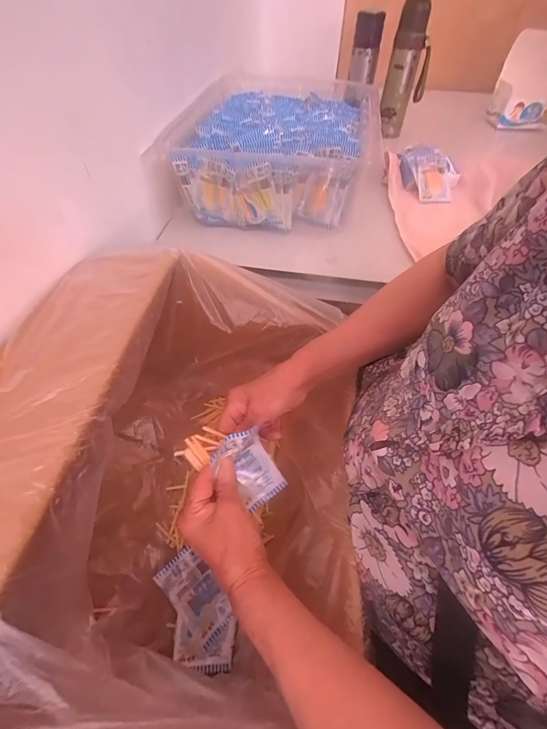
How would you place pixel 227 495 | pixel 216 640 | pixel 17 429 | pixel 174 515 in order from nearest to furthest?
pixel 17 429 → pixel 227 495 → pixel 216 640 → pixel 174 515

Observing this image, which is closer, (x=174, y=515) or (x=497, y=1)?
(x=174, y=515)

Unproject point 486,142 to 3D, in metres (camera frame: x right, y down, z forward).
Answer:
(0.819, -0.854, 1.274)

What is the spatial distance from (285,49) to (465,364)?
1.515 metres

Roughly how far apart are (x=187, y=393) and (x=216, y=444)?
0.211m

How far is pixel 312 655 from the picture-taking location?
0.233 meters

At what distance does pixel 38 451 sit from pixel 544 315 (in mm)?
327

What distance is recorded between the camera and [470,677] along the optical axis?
230mm

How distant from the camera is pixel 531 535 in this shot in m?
0.160

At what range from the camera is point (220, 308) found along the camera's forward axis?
39.5cm

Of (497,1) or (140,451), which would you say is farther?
(497,1)

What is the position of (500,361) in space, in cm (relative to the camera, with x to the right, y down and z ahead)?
(14.1, -0.2, 20.7)

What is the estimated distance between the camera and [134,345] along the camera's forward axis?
30.3 cm

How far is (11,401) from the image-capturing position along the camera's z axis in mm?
256

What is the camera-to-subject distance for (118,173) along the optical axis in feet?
1.706

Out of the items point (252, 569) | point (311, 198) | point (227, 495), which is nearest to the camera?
point (252, 569)

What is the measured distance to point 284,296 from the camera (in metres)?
0.421

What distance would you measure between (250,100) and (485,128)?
3.362 ft

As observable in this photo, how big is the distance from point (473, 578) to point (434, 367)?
0.448ft

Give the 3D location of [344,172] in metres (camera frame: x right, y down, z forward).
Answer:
(0.124, -0.336, 0.580)

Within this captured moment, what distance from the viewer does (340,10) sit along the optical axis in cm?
128.6

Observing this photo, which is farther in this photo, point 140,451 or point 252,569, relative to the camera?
point 140,451

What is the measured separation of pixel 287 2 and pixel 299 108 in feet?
2.390
